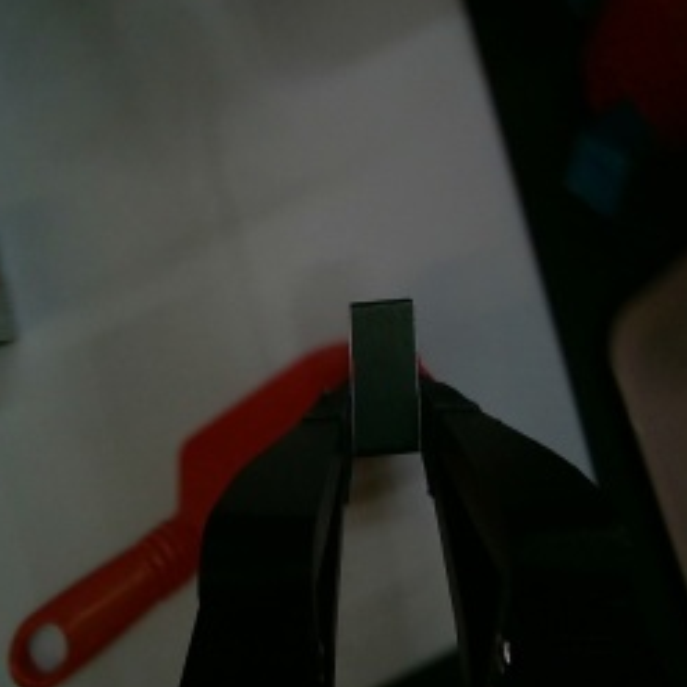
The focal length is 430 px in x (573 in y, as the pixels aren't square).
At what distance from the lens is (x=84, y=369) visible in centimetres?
19.5

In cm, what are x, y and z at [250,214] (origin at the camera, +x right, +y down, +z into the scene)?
(-4.2, -4.3, 19.5)

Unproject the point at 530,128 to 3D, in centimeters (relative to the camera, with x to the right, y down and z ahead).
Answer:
(8.5, -7.3, 19.4)

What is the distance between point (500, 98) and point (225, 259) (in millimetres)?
135

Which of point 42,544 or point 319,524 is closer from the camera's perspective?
point 319,524

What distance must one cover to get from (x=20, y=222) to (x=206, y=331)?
90 mm

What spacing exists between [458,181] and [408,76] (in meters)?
0.042

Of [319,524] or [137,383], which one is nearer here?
[319,524]

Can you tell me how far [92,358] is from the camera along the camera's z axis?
0.195 metres

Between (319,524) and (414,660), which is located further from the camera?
(414,660)

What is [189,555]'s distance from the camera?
183mm

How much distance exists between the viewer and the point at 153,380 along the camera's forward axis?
0.195 meters

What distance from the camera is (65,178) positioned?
0.634 feet

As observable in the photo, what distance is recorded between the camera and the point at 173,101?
193 mm

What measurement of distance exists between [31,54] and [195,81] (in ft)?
0.235

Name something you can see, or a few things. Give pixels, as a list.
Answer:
- red knife (186,533)

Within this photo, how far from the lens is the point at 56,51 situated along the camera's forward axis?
0.628 feet

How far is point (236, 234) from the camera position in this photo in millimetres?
195
